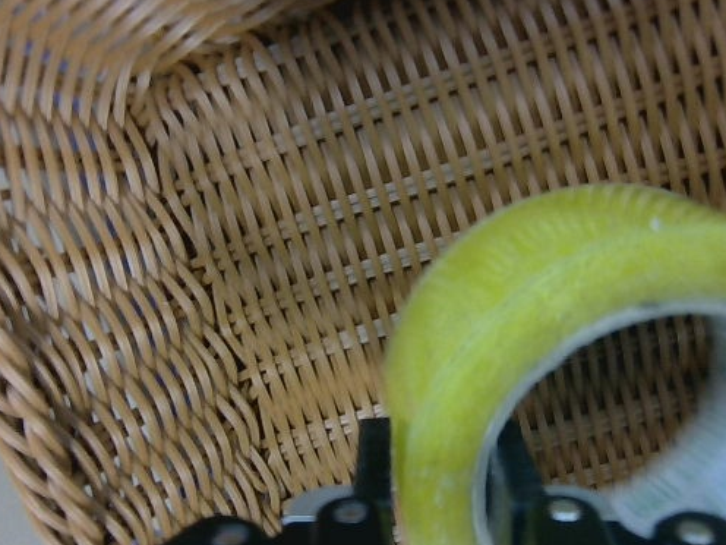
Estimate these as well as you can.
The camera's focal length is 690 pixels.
far object the basket weave at (277, 210) vs the tape at (568, 260): the basket weave
distance camera to the surface at (426, 408): 144 mm
the surface at (274, 317) z distance from camera: 222 mm
the surface at (192, 0) z distance from camera: 186 mm
depth of the surface at (208, 9): 190 mm
the surface at (191, 66) depth: 207 mm
estimated depth of the surface at (545, 88): 201 mm
